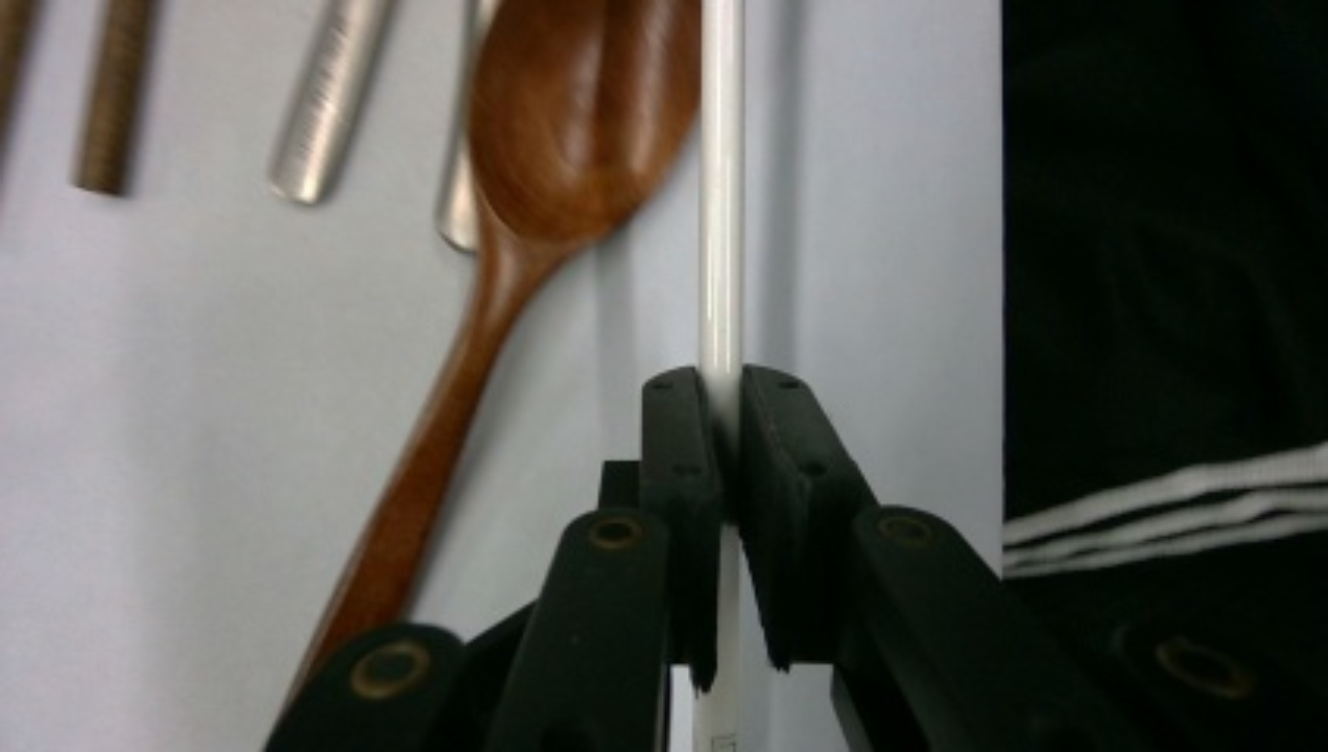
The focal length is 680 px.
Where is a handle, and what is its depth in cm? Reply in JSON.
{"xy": [321, 120], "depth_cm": 14.2}
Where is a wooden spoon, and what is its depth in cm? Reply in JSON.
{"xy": [587, 70], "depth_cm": 12.3}
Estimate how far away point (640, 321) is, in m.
0.14
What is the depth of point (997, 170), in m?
0.14
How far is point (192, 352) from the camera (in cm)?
14.5
